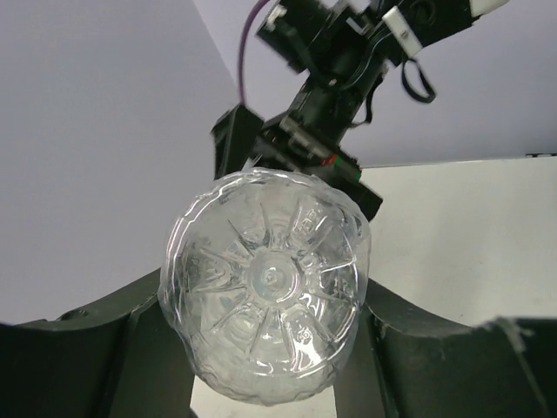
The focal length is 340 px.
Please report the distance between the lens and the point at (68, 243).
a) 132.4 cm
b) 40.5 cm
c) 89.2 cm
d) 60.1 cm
d) 60.1 cm
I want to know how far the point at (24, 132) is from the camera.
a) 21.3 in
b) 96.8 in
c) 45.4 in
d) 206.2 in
a) 21.3 in
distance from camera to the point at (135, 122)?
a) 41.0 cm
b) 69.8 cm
b) 69.8 cm
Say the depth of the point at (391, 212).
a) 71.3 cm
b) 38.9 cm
a) 71.3 cm
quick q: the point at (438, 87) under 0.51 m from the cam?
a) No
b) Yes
a) No
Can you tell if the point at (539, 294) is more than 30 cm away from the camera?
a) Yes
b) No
a) Yes
